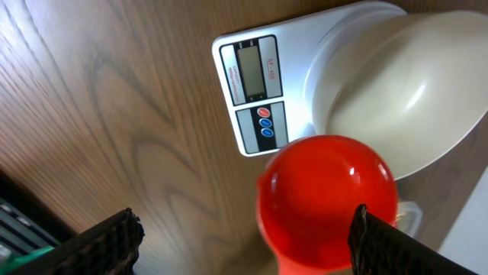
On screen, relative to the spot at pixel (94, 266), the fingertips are higher.
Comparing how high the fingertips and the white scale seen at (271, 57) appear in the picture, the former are lower.
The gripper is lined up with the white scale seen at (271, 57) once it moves 2.5 cm right and 3.5 cm up.
